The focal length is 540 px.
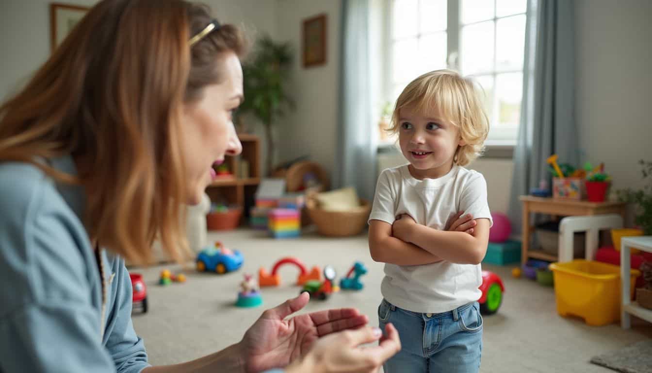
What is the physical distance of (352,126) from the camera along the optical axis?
4.91 m

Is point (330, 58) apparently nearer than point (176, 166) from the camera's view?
No

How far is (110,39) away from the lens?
0.68 meters

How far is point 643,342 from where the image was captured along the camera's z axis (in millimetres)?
2045

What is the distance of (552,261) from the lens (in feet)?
10.2

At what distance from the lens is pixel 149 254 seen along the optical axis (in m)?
0.75

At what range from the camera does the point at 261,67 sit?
539cm

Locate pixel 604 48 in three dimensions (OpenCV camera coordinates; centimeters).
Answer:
(158, -78, 304)

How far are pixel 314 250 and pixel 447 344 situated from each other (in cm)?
272

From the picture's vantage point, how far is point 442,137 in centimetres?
126

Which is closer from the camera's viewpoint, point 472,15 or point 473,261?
point 473,261

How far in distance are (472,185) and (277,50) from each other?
471 cm

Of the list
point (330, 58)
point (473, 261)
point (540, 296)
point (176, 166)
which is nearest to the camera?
point (176, 166)

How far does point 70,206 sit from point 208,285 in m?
2.40

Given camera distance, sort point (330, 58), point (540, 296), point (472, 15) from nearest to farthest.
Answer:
point (540, 296), point (472, 15), point (330, 58)

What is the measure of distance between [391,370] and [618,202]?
212 centimetres

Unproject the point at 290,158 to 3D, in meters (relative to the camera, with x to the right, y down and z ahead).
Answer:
(-0.39, -0.32, 6.00)

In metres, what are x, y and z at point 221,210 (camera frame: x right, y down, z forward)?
(-0.98, 0.22, 5.00)

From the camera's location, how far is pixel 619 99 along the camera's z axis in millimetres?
2988

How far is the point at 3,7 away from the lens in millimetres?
4789

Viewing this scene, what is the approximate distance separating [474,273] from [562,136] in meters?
2.23

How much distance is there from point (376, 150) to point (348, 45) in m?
0.99

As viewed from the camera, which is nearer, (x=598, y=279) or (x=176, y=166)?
(x=176, y=166)
